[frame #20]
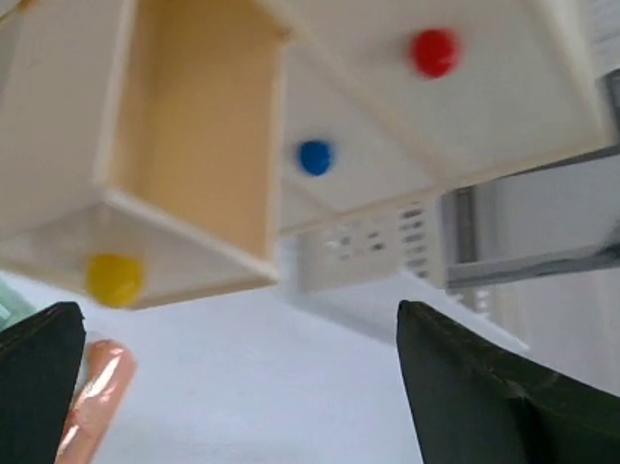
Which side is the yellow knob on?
left

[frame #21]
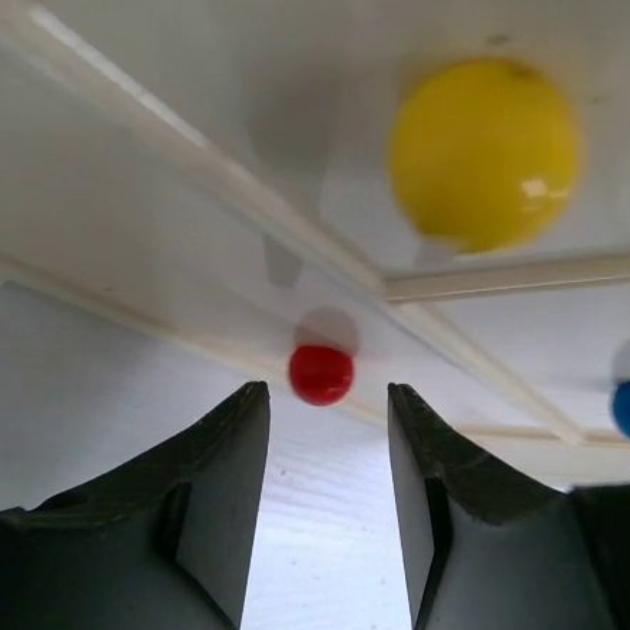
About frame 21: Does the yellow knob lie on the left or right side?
right

